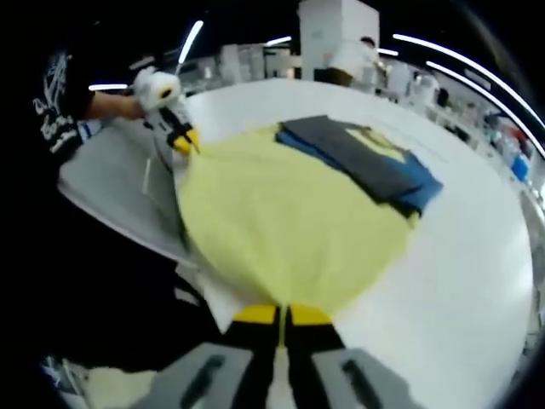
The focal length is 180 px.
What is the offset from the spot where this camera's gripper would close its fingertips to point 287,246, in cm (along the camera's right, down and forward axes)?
(-0.5, -3.3, 2.4)

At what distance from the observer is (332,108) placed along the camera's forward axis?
0.500m

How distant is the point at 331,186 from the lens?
21.1 centimetres

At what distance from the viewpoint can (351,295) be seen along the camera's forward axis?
12.4 centimetres

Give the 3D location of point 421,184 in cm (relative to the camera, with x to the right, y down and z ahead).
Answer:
(22.4, -5.7, 21.4)

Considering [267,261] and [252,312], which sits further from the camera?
[267,261]

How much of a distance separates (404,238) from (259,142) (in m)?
0.276

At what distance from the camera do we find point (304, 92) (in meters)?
0.733

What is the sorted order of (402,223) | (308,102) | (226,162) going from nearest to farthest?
(402,223), (226,162), (308,102)

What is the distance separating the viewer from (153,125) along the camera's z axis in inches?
8.73

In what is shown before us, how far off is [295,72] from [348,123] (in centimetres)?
366.0

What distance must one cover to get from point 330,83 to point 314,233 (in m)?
2.877

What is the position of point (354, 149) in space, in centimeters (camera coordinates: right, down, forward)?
(13.2, -12.5, 27.8)

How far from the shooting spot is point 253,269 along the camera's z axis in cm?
13.1

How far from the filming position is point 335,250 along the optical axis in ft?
0.488

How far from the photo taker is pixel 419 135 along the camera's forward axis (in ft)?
1.320

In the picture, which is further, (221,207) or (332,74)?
(332,74)

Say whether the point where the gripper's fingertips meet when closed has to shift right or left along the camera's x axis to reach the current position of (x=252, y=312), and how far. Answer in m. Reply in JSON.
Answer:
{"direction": "left", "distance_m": 0.028}

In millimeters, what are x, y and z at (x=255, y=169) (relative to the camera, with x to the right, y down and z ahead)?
(-33, -70, 239)

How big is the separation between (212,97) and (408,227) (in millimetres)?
1168

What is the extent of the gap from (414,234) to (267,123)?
386 mm

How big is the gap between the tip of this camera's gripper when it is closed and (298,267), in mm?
21

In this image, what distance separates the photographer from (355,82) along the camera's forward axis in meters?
2.016

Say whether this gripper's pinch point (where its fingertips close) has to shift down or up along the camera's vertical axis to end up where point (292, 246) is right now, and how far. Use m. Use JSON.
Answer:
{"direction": "up", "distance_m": 0.033}

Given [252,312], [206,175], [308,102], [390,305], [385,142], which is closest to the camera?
[252,312]

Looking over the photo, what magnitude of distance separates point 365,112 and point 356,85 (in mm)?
2549

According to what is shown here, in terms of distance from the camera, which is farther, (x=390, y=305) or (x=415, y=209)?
(x=415, y=209)
